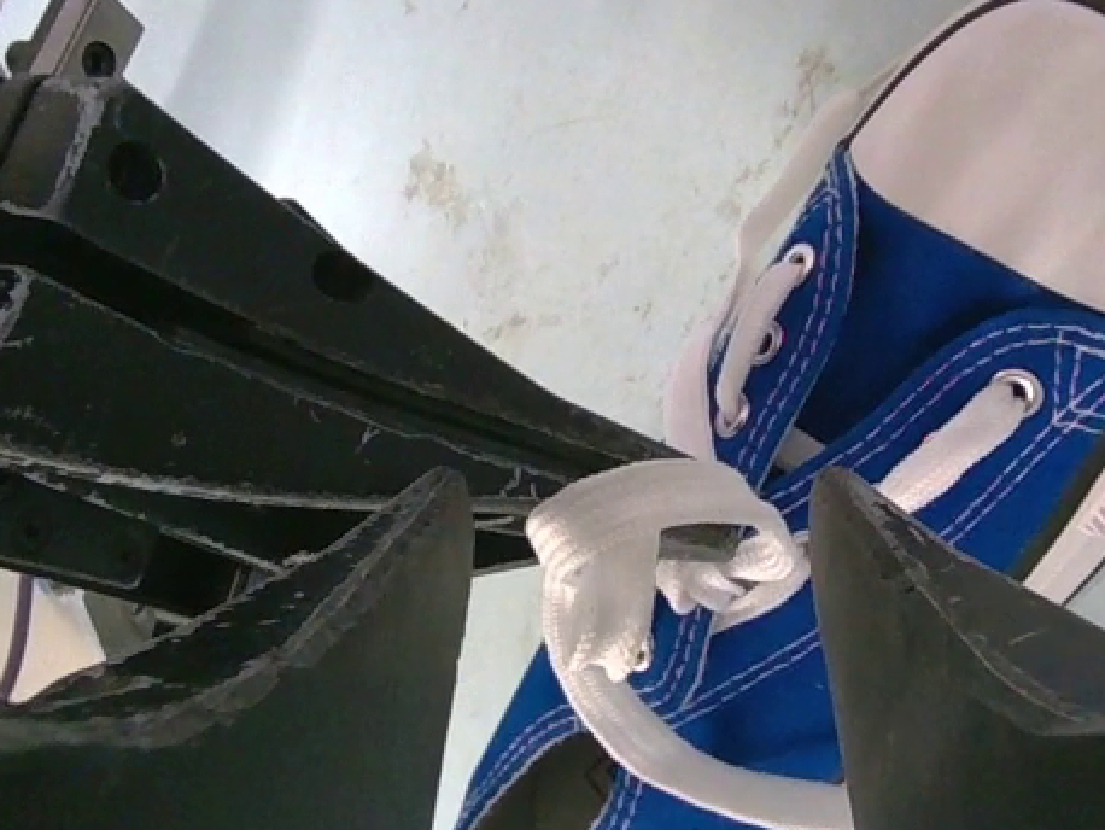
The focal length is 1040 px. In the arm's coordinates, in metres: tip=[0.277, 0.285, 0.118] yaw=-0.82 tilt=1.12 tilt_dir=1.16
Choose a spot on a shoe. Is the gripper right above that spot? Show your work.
Shoe: at (968, 343)
Spot straight below the gripper: (669, 486)
Gap right in the picture ≈ 0.023 m
Gap up in the picture ≈ 0.024 m
Picture right, in the arm's axes = (cos(yaw), sin(yaw)) = (cos(-0.82), sin(-0.82)) = (0.682, -0.731)
Picture up, in the arm's axes = (-sin(yaw), cos(yaw)) = (0.731, 0.682)
Move = gap right * picture right + gap up * picture up = 0.023 * (0.682, -0.731) + 0.024 * (0.731, 0.682) = (0.033, 0.000) m
Target = tip + move = (0.277, 0.285) + (0.033, 0.000) = (0.310, 0.285) m
Distance to move = sqrt(0.033^2 + 0.000^2) = 0.033 m
Lined up (within 0.02 m)? 0.033 >= 0.02, so no
